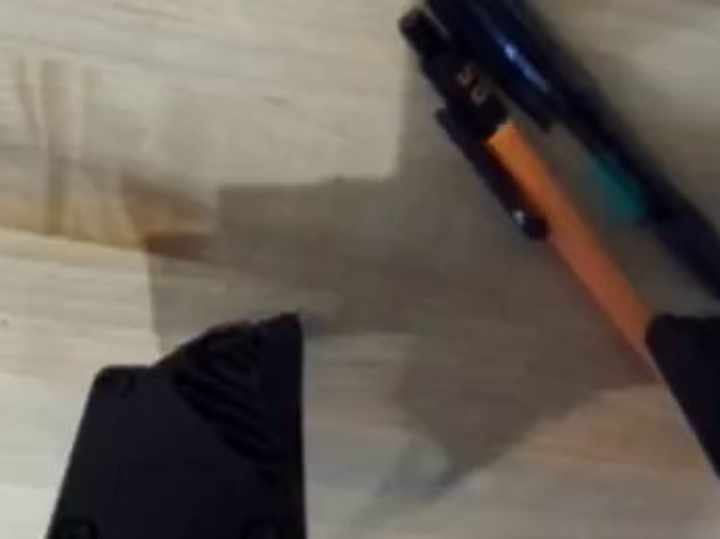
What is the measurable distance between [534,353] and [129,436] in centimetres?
14.3

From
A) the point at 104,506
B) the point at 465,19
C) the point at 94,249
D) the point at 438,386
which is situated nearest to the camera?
the point at 104,506

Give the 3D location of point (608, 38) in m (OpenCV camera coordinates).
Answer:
(0.058, -0.054, 0.181)

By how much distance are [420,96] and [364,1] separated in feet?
0.086

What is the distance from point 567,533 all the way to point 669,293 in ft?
0.326

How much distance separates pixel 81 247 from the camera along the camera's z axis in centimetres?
19.2

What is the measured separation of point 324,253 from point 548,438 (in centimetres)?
10.0

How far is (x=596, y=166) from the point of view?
19.5cm

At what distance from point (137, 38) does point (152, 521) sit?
0.114 meters

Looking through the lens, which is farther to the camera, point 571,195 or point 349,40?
point 571,195

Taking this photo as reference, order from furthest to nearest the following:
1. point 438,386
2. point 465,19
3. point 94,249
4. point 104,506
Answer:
point 438,386 → point 94,249 → point 465,19 → point 104,506

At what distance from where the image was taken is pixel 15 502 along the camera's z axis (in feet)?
0.769

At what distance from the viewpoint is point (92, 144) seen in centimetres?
17.9

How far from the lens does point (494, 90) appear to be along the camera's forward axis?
18.0 cm

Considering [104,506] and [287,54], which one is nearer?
[104,506]

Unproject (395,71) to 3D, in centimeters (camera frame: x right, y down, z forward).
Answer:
(0.8, -4.6, 17.9)

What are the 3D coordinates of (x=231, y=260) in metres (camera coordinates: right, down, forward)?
(-0.034, -0.002, 0.199)

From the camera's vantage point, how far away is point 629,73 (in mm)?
186

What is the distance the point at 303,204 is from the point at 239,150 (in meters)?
0.022

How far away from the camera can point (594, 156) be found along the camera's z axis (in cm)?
19.1

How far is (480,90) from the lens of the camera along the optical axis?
0.578 feet

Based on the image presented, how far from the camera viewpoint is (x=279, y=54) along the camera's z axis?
6.85 inches
